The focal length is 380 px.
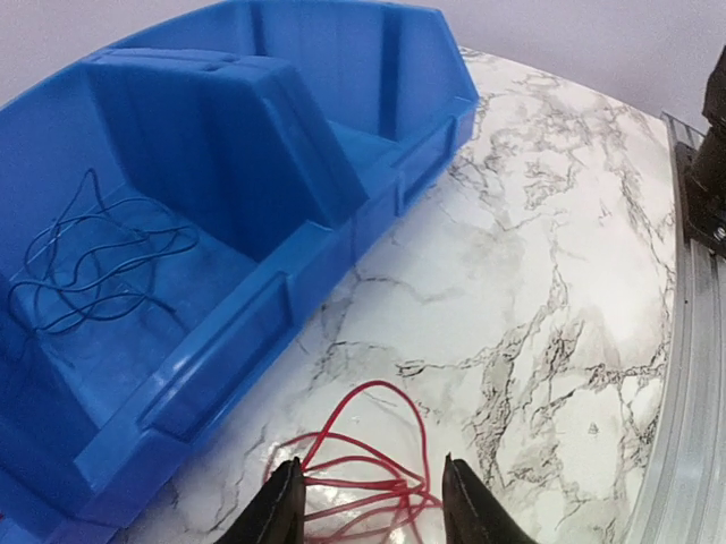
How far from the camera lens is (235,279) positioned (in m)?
0.202

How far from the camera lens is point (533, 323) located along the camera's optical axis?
0.188 m

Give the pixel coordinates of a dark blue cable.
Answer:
(90, 261)

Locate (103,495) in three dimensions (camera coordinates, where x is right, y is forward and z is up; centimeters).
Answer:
(-8.3, 8.6, -6.7)

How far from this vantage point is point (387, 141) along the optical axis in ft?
0.950

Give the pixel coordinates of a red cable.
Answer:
(364, 487)

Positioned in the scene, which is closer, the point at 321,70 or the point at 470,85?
the point at 470,85

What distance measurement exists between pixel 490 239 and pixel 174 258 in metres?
0.194

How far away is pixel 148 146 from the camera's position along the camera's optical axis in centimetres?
19.9

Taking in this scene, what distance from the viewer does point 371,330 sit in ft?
0.611

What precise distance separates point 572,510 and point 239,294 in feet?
0.532

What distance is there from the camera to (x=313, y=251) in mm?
144

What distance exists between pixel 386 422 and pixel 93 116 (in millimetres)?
283

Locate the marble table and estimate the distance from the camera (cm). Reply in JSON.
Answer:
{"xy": [545, 282], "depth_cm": 20.6}

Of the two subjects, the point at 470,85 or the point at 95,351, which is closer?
the point at 95,351

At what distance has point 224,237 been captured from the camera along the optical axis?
0.214m

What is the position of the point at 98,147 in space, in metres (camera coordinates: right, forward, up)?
(-0.206, 0.228, 0.100)

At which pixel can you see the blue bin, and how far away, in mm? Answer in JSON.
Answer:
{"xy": [339, 215], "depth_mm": 151}

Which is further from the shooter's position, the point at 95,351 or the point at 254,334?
the point at 95,351

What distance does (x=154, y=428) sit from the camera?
10.2 centimetres

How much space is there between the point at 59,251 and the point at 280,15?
0.829ft
